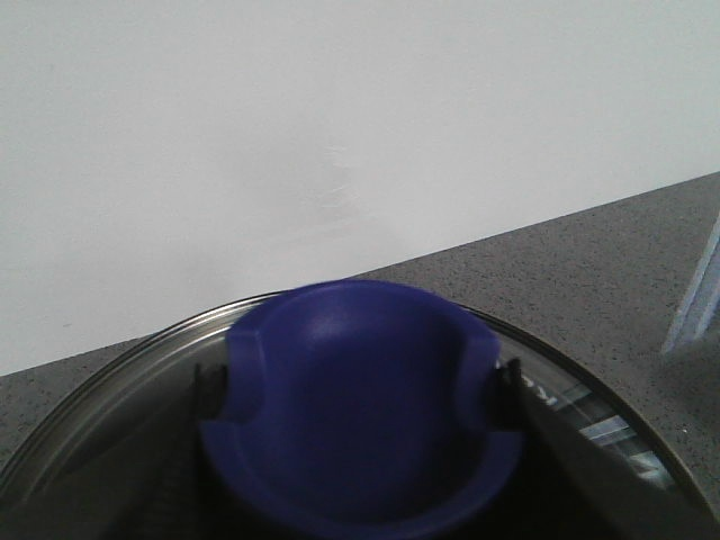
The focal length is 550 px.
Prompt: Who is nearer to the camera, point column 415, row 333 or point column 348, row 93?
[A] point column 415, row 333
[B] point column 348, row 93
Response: [A]

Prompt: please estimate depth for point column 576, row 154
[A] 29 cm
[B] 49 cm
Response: [B]

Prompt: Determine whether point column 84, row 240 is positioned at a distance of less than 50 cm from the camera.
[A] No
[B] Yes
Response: [B]

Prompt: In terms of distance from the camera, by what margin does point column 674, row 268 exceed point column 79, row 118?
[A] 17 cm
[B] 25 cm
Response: [A]

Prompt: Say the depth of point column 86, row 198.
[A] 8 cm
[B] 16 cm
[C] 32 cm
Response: [C]

